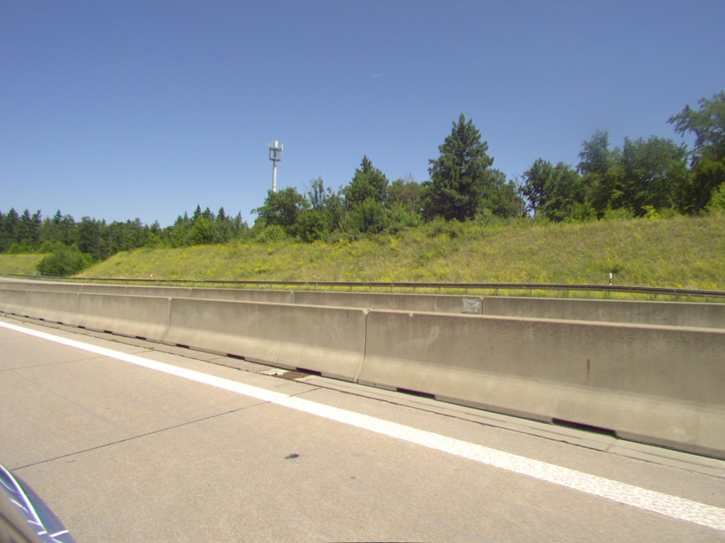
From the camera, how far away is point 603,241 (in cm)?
2990

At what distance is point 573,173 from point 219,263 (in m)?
58.3

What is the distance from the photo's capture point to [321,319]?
6962 mm

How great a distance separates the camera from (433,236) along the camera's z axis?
135ft

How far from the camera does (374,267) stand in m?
41.3

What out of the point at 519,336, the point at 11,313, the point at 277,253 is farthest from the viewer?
the point at 277,253

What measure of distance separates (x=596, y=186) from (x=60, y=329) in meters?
76.0

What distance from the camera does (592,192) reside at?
7051 cm

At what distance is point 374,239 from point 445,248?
346 inches

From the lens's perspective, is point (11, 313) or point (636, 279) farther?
point (636, 279)

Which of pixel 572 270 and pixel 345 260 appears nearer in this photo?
pixel 572 270

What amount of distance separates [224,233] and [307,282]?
1247 inches

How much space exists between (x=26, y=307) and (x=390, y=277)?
2484 cm

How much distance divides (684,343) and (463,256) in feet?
107

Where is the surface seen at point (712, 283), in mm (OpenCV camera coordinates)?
(17936, 630, 22424)

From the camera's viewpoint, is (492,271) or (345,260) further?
(345,260)

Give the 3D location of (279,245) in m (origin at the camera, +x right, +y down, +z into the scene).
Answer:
(-11.19, -3.49, 61.62)

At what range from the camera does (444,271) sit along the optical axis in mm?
34935

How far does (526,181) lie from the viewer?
256 ft

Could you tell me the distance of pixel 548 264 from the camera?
99.7 feet

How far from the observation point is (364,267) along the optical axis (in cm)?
4198

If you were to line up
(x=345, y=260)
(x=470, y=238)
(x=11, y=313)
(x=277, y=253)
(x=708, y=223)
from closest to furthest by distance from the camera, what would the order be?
(x=11, y=313), (x=708, y=223), (x=470, y=238), (x=345, y=260), (x=277, y=253)

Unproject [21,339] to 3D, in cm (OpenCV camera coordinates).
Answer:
(-848, 164, 1161)
